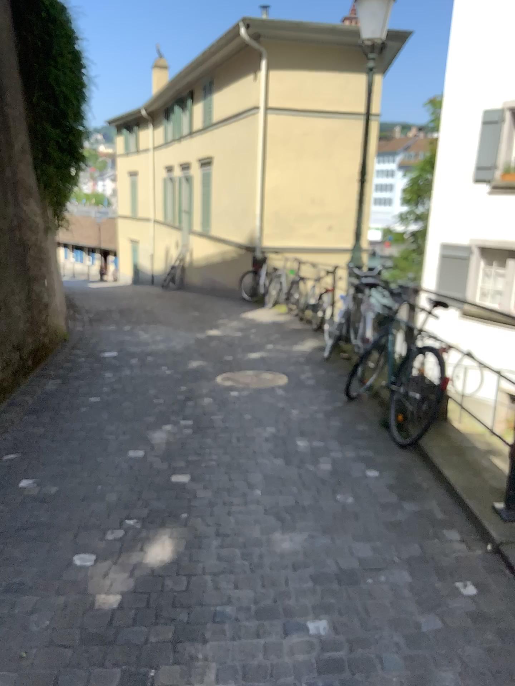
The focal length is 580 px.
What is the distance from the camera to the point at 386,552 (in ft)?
8.40

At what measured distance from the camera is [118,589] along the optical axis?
2.30m

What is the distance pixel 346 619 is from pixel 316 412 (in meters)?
2.56

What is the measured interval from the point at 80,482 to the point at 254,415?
63.3 inches

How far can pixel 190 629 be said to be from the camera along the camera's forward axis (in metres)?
2.07

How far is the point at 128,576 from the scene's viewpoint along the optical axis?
94.2 inches

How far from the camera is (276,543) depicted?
264 centimetres

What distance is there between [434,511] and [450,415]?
1.47 metres

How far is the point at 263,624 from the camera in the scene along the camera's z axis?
2096mm

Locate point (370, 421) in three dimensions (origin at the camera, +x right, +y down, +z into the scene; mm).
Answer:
(854, 611, 4441)

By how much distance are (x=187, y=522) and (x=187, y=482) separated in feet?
1.57

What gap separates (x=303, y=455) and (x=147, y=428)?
3.97 feet

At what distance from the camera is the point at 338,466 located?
3.54 meters

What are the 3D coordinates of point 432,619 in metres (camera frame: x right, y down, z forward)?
(0.63, 1.01, 2.12)

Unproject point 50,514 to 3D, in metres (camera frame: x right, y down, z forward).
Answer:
(-1.05, 0.88, 2.93)

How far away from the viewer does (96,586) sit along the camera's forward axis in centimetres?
232

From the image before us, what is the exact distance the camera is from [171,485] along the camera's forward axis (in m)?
3.27
